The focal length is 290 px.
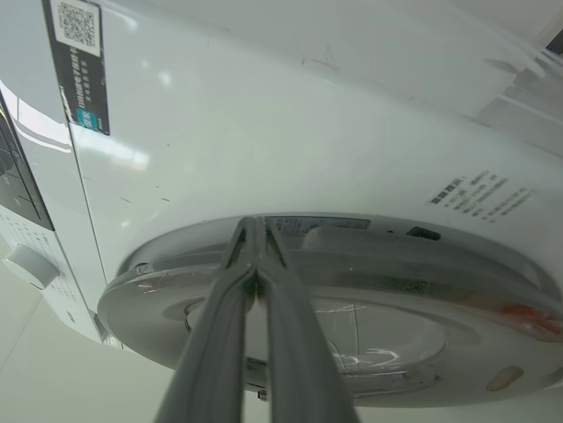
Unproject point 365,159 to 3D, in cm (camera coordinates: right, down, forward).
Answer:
(4.6, -2.9, 16.6)

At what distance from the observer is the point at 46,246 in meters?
0.27

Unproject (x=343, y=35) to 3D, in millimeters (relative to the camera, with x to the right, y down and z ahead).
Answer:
(30, -86, 143)

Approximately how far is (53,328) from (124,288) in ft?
4.12

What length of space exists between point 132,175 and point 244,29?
11.4 cm

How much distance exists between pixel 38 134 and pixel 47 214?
9.4 centimetres

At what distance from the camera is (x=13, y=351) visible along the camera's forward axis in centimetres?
100.0

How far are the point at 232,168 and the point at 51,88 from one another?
0.11 metres

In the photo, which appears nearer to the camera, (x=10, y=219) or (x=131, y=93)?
(x=131, y=93)

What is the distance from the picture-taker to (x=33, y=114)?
0.15 m

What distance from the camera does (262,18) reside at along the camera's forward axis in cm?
13.5

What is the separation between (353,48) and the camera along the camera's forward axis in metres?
0.14

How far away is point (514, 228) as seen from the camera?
0.20 meters

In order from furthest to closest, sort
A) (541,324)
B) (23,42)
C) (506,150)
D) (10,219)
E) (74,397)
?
(74,397), (10,219), (541,324), (506,150), (23,42)

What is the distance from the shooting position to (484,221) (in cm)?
19.5

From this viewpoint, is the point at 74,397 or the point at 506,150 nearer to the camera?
the point at 506,150

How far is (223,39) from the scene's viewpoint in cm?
12.7

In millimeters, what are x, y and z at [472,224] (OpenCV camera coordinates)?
(122, 8, 197)

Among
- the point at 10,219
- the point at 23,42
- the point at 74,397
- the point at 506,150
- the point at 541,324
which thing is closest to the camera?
the point at 23,42

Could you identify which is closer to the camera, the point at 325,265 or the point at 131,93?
the point at 131,93

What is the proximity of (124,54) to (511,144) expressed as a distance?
19.9 cm

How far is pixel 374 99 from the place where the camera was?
0.14 m

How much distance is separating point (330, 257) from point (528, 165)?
0.12 meters
